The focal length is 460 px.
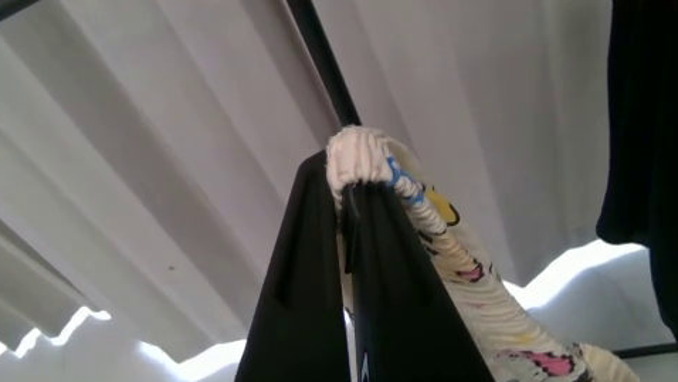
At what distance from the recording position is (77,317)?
167.5 cm

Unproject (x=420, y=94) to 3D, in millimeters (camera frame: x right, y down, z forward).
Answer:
(162, -192, 935)

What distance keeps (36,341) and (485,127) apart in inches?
68.89

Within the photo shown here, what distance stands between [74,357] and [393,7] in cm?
157.4

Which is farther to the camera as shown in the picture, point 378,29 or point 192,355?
point 192,355

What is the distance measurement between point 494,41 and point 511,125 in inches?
7.92

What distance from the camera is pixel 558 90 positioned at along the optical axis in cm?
92.7

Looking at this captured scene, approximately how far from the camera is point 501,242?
123.3cm

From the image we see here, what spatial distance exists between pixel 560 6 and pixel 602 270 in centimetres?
68.4

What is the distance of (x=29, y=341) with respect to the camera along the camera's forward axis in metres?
1.67

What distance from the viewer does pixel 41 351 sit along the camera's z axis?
5.322 ft

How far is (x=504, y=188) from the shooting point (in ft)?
3.70

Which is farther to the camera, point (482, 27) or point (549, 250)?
point (549, 250)

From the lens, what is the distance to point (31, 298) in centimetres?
163.1

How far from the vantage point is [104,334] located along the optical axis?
1.58 meters

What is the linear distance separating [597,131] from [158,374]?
4.499ft

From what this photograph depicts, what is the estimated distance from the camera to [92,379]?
4.854 feet

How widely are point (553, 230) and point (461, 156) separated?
37.2 centimetres

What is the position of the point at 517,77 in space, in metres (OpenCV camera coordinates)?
(0.345, -0.221, 0.923)

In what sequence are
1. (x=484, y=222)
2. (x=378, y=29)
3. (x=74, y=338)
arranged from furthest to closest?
(x=74, y=338)
(x=484, y=222)
(x=378, y=29)

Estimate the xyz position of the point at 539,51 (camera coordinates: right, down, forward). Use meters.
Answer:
(0.374, -0.261, 0.888)

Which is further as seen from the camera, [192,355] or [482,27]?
[192,355]

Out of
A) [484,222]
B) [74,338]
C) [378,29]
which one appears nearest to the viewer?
[378,29]
